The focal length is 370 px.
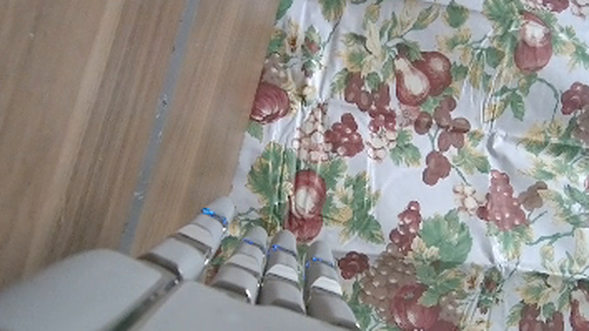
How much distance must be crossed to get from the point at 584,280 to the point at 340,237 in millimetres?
364

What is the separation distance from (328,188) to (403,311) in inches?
7.80

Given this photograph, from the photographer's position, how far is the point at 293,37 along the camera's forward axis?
0.570 metres

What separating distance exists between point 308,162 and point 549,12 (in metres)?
0.448

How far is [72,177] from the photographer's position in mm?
196

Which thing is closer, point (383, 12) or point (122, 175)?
point (122, 175)

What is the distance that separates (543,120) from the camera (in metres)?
0.540

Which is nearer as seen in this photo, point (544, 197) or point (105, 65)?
point (105, 65)

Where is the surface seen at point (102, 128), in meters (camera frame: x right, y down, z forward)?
(-0.098, -0.016, 0.212)

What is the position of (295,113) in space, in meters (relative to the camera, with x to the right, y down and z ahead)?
(0.005, -0.067, 0.552)

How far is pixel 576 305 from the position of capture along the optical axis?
18.90 inches

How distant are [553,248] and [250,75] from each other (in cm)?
48.5

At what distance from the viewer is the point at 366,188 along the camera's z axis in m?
0.519

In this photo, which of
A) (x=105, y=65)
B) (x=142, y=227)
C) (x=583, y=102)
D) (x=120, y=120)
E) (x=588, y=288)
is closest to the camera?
(x=105, y=65)

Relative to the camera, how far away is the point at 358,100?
56.1cm

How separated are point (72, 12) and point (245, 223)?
365 mm

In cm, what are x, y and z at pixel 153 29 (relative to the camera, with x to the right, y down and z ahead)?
(-8.1, -7.2, 24.2)

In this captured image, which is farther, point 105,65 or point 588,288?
point 588,288

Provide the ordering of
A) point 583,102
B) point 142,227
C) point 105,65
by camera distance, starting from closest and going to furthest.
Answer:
1. point 105,65
2. point 142,227
3. point 583,102

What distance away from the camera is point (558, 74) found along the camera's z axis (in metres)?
0.523

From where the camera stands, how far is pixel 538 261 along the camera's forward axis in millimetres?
482

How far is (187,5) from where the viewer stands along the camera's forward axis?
10.93 inches

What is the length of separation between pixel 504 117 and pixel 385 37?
0.714ft
